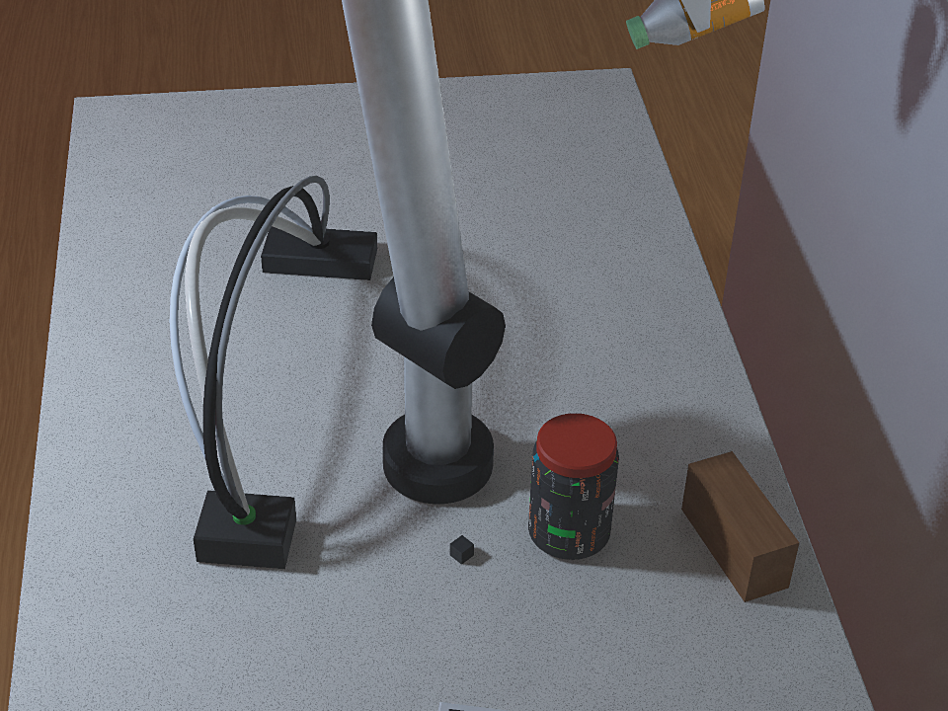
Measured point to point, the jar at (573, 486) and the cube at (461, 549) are 0.14 meters apart.
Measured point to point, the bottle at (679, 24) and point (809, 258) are 0.62 meters apart.
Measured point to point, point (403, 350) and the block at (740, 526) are 0.35 meters apart.
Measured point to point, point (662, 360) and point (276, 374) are 0.42 meters apart.
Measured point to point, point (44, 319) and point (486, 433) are 1.63 meters apart.
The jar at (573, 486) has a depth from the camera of 1.44 meters.
